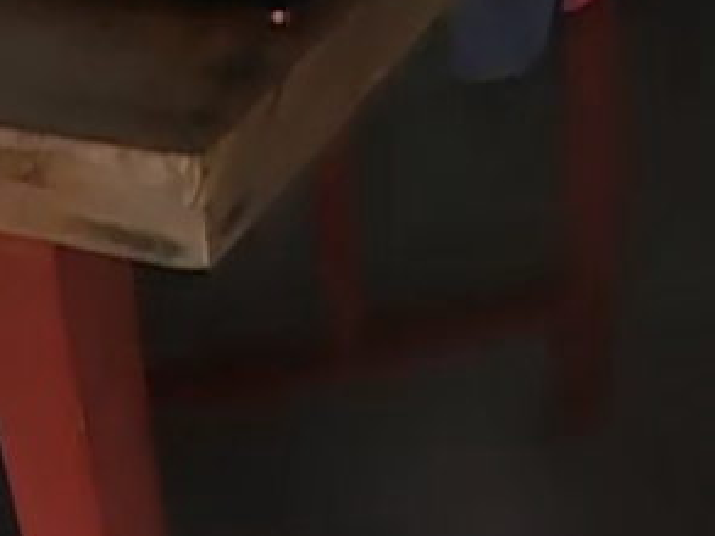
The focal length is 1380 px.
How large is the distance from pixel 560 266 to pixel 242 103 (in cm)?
114.6

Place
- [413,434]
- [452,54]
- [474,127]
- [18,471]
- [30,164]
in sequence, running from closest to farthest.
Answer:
[30,164] < [18,471] < [452,54] < [474,127] < [413,434]

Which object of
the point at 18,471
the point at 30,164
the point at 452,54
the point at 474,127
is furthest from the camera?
the point at 474,127

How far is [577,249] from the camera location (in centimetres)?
157.5

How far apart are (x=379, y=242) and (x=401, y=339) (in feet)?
0.471

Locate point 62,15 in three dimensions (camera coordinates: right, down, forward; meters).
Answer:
(-0.103, -0.089, 0.474)

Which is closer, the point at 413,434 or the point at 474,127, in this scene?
the point at 474,127

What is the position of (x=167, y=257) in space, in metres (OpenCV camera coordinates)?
(-0.064, -0.004, 0.460)

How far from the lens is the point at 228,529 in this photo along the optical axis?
1529 mm

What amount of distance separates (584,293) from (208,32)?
1.198 m

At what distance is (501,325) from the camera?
1.559m

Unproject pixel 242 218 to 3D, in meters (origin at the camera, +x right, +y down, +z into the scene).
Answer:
(-0.038, -0.017, 0.460)

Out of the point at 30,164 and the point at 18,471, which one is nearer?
the point at 30,164

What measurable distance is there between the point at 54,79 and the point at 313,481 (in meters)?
1.136

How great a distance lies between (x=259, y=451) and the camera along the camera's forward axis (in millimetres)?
1493

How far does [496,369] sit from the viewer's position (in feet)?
5.199

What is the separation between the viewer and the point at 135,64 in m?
0.454

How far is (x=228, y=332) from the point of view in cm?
137.3

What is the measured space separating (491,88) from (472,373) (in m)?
0.391

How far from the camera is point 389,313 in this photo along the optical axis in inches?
57.71

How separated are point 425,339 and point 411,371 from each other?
3.9cm

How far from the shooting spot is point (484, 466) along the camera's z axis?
163.3 cm

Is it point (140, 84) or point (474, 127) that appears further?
point (474, 127)
